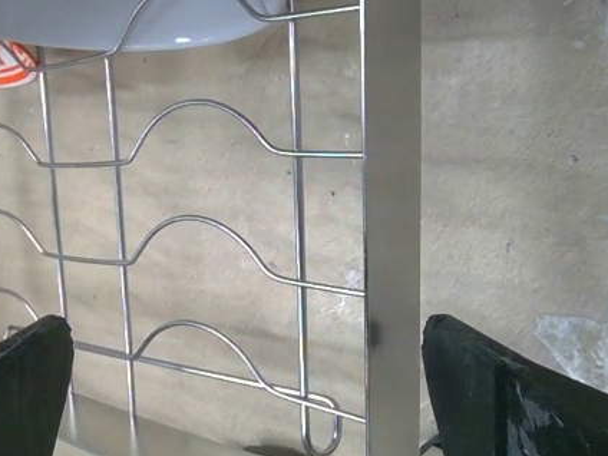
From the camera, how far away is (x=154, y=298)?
295mm

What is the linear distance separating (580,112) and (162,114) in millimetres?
164

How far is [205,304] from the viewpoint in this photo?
27.6 centimetres

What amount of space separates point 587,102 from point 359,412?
134 millimetres

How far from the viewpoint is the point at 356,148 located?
0.224 m

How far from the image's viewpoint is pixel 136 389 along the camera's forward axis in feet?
1.024

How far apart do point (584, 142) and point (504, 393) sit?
0.107m

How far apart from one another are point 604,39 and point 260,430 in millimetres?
195

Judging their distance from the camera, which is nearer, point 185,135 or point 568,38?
point 568,38

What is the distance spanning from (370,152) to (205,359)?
0.530 feet

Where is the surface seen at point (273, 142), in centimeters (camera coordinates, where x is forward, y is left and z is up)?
(24.4, 1.3, 3.3)

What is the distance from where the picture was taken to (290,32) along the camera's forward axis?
21.8 centimetres

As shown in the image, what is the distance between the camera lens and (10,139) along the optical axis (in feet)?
1.121

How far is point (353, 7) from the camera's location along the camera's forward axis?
0.212 m

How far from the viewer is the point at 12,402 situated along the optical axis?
0.349 feet

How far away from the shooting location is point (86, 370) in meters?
0.333

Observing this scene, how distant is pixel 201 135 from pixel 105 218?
0.078m

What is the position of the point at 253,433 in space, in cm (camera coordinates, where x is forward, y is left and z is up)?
(27.1, 2.3, -9.1)

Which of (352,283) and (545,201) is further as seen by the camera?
(352,283)

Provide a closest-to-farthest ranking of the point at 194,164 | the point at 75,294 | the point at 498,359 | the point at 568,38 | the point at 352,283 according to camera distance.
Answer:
the point at 498,359, the point at 568,38, the point at 352,283, the point at 194,164, the point at 75,294

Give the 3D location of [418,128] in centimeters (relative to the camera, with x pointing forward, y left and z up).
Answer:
(17.2, -3.0, 2.6)

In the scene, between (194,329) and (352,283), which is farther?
(194,329)

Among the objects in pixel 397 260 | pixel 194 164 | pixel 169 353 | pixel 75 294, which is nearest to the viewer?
pixel 397 260
